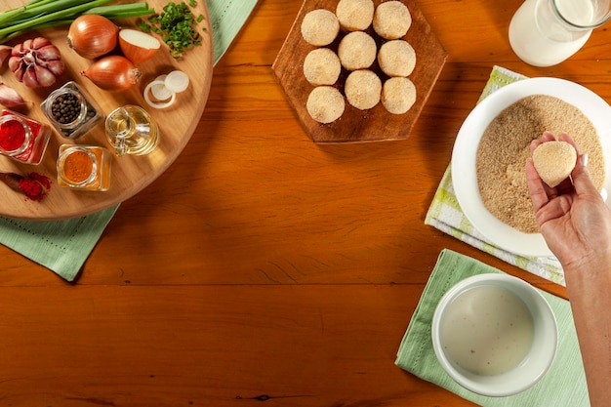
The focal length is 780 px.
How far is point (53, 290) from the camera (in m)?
1.040
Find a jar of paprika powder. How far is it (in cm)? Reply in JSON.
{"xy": [84, 168], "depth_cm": 95.6}
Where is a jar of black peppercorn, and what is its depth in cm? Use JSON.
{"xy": [71, 110], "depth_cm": 95.2}
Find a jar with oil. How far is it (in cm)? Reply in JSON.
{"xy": [132, 131], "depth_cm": 95.8}
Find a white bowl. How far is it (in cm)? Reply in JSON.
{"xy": [501, 331], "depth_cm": 96.0}
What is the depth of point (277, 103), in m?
1.029
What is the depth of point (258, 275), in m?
1.035
